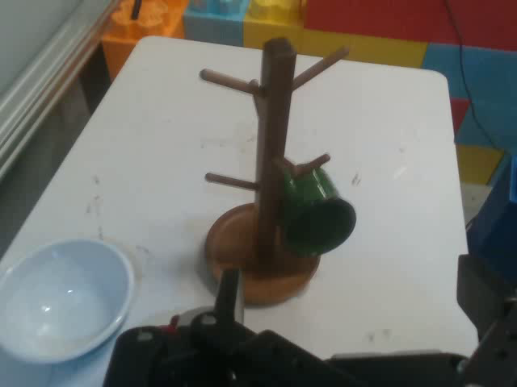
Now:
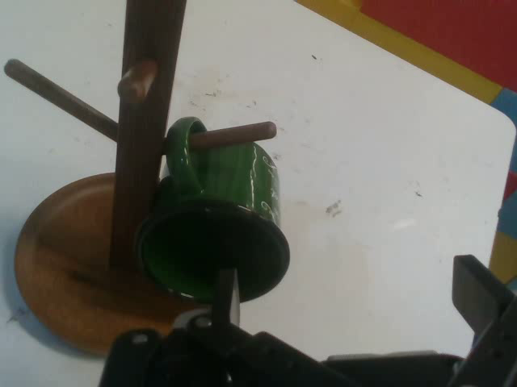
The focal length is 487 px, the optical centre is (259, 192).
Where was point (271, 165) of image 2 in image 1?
[323, 172]
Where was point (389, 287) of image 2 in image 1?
[406, 212]
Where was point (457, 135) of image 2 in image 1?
[409, 100]
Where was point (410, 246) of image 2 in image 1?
[408, 184]
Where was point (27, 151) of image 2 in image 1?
[172, 216]
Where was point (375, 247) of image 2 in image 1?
[388, 193]
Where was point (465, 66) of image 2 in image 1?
[396, 39]
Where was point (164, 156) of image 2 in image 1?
[277, 188]
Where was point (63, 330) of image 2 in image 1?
[251, 296]
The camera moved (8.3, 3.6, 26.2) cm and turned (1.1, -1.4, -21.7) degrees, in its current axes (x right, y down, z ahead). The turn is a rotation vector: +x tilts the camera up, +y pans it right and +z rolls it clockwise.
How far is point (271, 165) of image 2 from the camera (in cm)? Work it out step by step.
Match in image 1: (323, 172)
Lens distortion: small
Without the rotation = (323, 172) rotated by (-1.1, 1.4, 21.7) degrees = (336, 208)
Parallax in x = 336 − 271 = 65 px
Pixels from centre = 336 − 259 = 77 px
Depth = (focal length × move right − pixels from centre × move ahead) / parallax = (487 × 8.3 − 77 × 26.2) / 65 = (4042.1 − 2017.4) / 65 = 2024.7 / 65 = 31.1 cm
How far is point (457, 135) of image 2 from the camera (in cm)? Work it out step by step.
Match in image 1: (409, 100)
Lens distortion: small
Without the rotation = (409, 100) rotated by (-1.1, 1.4, 21.7) degrees = (443, 173)
Parallax in y = 173 − 135 = 38 px
Pixels from centre = 173 − 192 = -19 px
Depth = (focal length × move down − pixels from centre × move ahead) / parallax = (487 × 3.6 − (-19) × 26.2) / 38 = (1753.2 − (-497.8)) / 38 = 2251 / 38 = 59.2 cm
